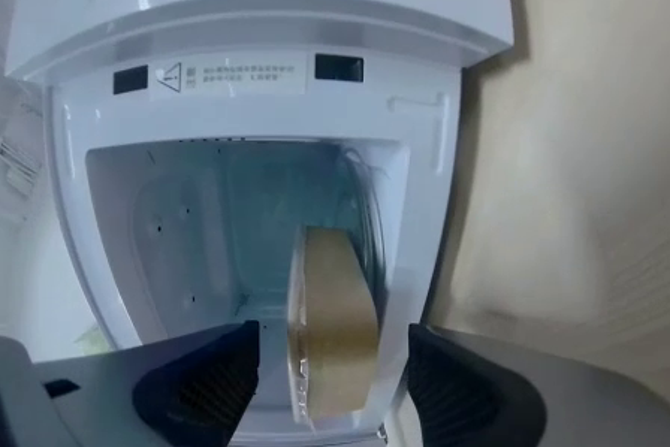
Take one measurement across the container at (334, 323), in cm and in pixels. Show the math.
Real size ≈ 5.0 cm
Opposite edges: (287, 325), (379, 325)
Size in pixels = 379 − 287 = 92 px
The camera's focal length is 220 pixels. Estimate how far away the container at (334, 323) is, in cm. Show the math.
Depth = focal length × real size / size in pixels = 220 × 5.0 / 92 = 12.0 cm
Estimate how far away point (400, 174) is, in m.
0.124
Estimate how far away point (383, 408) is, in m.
0.179
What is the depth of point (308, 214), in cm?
39.1
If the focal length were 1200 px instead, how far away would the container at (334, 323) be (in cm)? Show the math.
Depth = focal length × real size / size in pixels = 1200 × 5.0 / 92 = 65.2 cm
